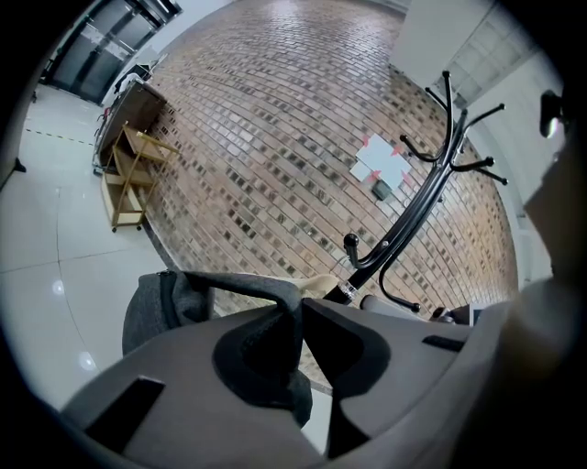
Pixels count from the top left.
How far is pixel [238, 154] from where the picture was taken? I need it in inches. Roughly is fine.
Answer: 30 inches
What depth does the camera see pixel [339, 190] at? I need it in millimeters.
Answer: 706 millimeters
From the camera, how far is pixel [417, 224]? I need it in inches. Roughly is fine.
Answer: 9 inches
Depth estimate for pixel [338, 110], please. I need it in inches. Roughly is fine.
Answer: 26 inches
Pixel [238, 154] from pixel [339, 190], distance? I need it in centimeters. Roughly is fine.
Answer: 64 centimeters
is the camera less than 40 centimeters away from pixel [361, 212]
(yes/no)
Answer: no
